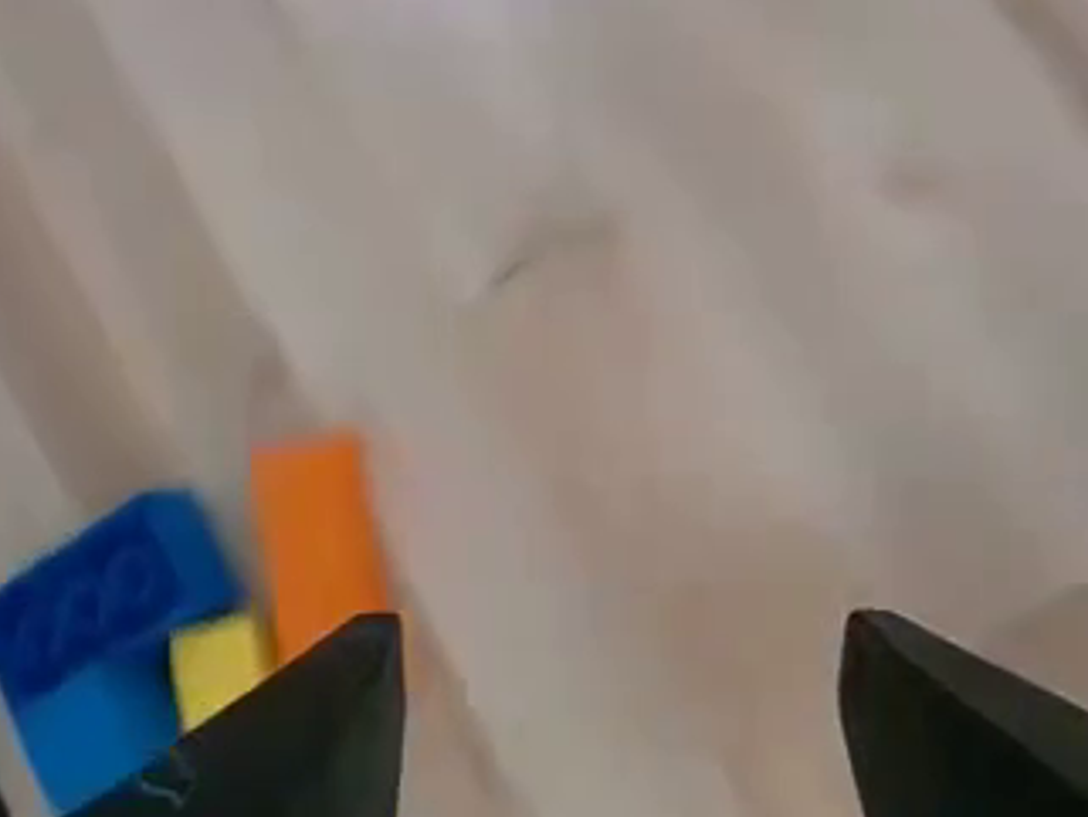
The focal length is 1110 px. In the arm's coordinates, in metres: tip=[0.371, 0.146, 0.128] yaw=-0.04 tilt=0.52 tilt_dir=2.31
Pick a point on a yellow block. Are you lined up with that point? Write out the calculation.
Yellow block: at (222, 662)
Spot straight below the gripper: (834, 575)
Offset right in the picture ≈ -0.142 m
Offset up in the picture ≈ -0.024 m
Picture right, in the arm's axes = (cos(yaw), sin(yaw)) = (cos(-0.04), sin(-0.04)) = (0.999, -0.040)
Picture up, in the arm's axes = (-sin(yaw), cos(yaw)) = (0.040, 0.999)
Move = offset right × picture right + offset up × picture up = -0.142 × (0.999, -0.040) + (-0.024) × (0.040, 0.999) = (-0.143, -0.018) m
Goal = tip + move = (0.371, 0.146) + (-0.143, -0.018) = (0.228, 0.128) m
Length of the move = √((-0.143)² + (-0.018)²) = 0.144 m
Lined up (within 0.02 m)? 0.144 ≥ 0.02, so no
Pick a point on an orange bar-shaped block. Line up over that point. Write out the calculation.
Orange bar-shaped block: at (327, 584)
Spot straight below the gripper: (834, 575)
Offset right in the picture ≈ -0.114 m
Offset up in the picture ≈ -0.004 m
Picture right, in the arm's axes = (cos(yaw), sin(yaw)) = (cos(-0.04), sin(-0.04)) = (0.999, -0.040)
Picture up, in the arm's axes = (-sin(yaw), cos(yaw)) = (0.040, 0.999)
Move = offset right × picture right + offset up × picture up = -0.114 × (0.999, -0.040) + (-0.004) × (0.040, 0.999) = (-0.114, 0.001) m
Goal = tip + move = (0.371, 0.146) + (-0.114, 0.001) = (0.257, 0.147) m
Length of the move = √((-0.114)² + 0.001²) = 0.114 m
Lined up before the move (within 0.02 m)? 0.114 ≥ 0.02, so no
